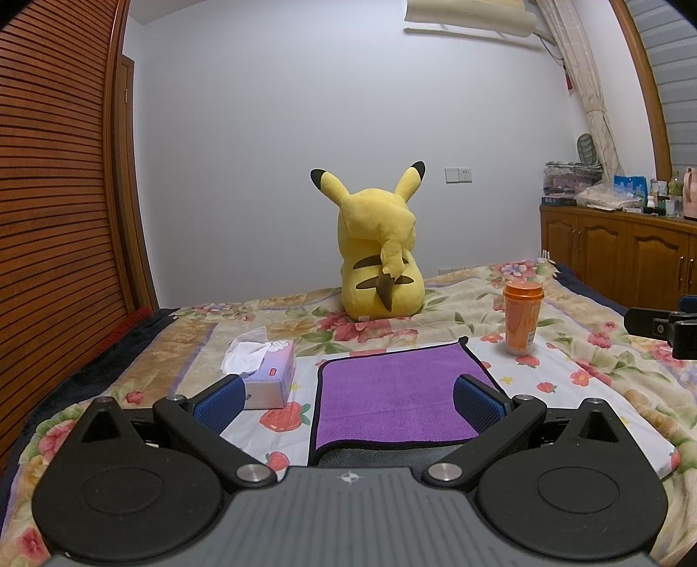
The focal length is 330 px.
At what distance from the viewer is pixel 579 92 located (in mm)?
1318

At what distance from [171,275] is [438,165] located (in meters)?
1.770

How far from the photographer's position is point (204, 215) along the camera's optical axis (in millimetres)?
1734

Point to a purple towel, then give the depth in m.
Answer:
[392,392], 0.504 m

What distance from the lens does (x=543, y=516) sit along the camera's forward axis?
0.041 meters

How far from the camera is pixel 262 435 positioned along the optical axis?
1.400ft

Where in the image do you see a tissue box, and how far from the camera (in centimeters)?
(265, 371), 49.6 centimeters

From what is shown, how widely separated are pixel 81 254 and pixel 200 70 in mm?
1553

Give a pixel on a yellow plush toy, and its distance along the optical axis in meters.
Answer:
(379, 261), 0.851 meters

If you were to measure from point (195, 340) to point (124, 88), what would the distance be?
1.848 m

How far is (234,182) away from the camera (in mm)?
1692

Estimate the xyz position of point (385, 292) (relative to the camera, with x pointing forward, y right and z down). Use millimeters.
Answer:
(825, 84, -25)

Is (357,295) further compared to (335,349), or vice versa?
(357,295)

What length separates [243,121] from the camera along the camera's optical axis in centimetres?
158.9

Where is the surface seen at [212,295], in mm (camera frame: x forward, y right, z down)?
(1882, -866, -40)

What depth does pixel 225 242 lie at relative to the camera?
5.878ft

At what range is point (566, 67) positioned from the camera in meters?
1.385

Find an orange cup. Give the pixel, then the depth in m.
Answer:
(522, 318), 0.538 m

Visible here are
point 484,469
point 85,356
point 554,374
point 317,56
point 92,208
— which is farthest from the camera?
point 317,56

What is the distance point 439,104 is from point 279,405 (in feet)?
6.140

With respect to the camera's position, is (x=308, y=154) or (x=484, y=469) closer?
(x=484, y=469)
